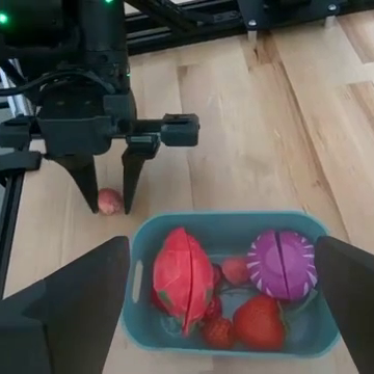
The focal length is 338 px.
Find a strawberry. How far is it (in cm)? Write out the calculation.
Location: (259, 320)
Opposite edges: (233, 322), (282, 322)
Apparent size = 282 - 233 = 49 px
Actual size ≈ 3.7 cm
Depth = focal length · actual size / apparent size = 338 · 3.7 / 49 = 25.5 cm
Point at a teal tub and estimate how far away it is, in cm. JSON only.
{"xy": [219, 220], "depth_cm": 27.6}
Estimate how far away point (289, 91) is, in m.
0.411
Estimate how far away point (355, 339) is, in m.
0.085
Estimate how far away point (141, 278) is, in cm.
27.4
